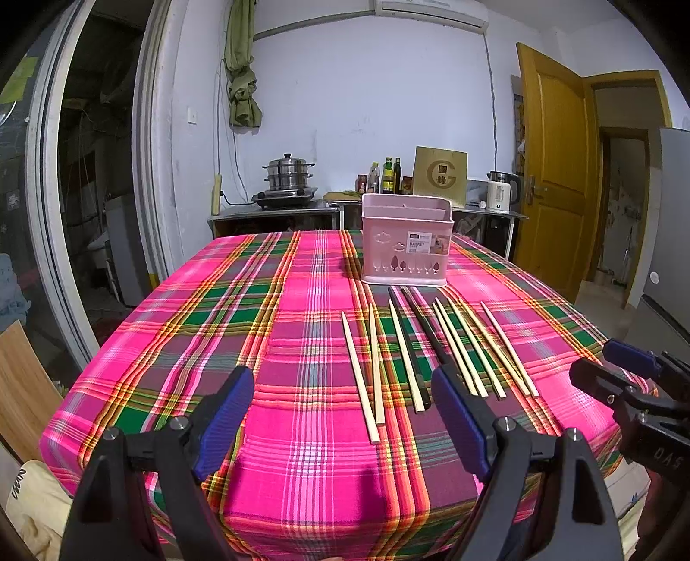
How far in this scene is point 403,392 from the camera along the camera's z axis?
0.224 meters

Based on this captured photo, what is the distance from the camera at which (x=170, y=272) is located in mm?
1116

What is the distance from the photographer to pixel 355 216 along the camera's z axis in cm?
159.7

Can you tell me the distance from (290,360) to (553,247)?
191.1 centimetres

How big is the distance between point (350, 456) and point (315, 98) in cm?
189.2

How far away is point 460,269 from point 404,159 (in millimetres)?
1385

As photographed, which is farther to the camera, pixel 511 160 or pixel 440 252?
pixel 511 160

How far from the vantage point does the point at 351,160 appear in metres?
1.584

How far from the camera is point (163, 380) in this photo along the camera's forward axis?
22.3 centimetres

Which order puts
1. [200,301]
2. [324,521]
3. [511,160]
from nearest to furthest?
1. [324,521]
2. [200,301]
3. [511,160]

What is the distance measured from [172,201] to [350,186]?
3.657ft

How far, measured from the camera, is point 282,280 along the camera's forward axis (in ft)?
1.448

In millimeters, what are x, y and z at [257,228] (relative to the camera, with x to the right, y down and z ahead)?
(-491, -401, 1471)

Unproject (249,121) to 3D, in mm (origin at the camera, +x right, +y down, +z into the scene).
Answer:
(-612, -1166, 1409)

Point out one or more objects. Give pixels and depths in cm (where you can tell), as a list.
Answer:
- pink utensil basket [405, 241]: 39.5 cm
- yellow door [551, 172]: 114.7 cm
- glass sliding door [45, 194]
- plaid tablecloth [276, 345]: 28.6 cm
- white kettle [500, 194]: 119.5 cm
- counter [280, 212]: 127.0 cm

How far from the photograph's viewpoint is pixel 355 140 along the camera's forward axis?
1.521 m

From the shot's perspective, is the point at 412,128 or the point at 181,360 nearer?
the point at 181,360

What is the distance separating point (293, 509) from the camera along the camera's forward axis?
0.418 ft
